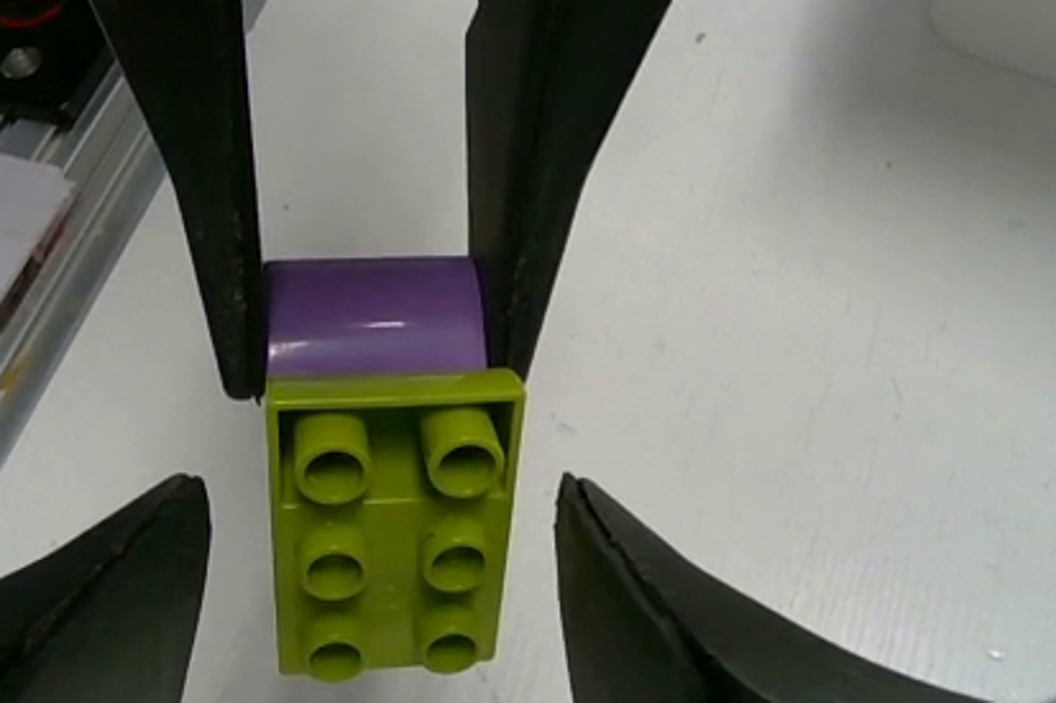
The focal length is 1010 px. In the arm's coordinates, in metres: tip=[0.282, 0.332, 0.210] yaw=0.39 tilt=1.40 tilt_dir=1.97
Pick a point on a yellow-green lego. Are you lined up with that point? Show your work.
Yellow-green lego: pixel (389, 466)
Spot straight below the gripper: (380, 502)
Error right in the picture ≈ 0.005 m
Error up in the picture ≈ -0.004 m
Picture right, in the arm's axes = (cos(yaw), sin(yaw)) = (cos(0.39), sin(0.39)) = (0.925, 0.380)
Picture up, in the arm's axes = (-sin(yaw), cos(yaw)) = (-0.380, 0.925)
Move = error right · picture right + error up · picture up = 0.005 · (0.925, 0.380) + (-0.004) · (-0.380, 0.925) = (0.006, -0.002) m
Target = tip + move = (0.282, 0.332) + (0.006, -0.002) = (0.288, 0.330) m
Distance to move = √(0.006² + (-0.002)²) = 0.006 m
Lined up (within 0.02 m)? 0.006 < 0.02, so yes
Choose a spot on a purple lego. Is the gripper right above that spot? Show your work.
Purple lego: pixel (379, 313)
Spot straight below the gripper: (380, 502)
Error right in the picture ≈ 0.003 m
Error up in the picture ≈ 0.019 m
Picture right, in the arm's axes = (cos(yaw), sin(yaw)) = (cos(0.39), sin(0.39)) = (0.925, 0.380)
Picture up, in the arm's axes = (-sin(yaw), cos(yaw)) = (-0.380, 0.925)
Move = error right · picture right + error up · picture up = 0.003 · (0.925, 0.380) + 0.019 · (-0.380, 0.925) = (-0.004, 0.019) m
Target = tip + move = (0.282, 0.332) + (-0.004, 0.019) = (0.278, 0.351) m
Distance to move = √((-0.004)² + 0.019²) = 0.019 m
Lined up (within 0.02 m)? 0.019 < 0.02, so yes
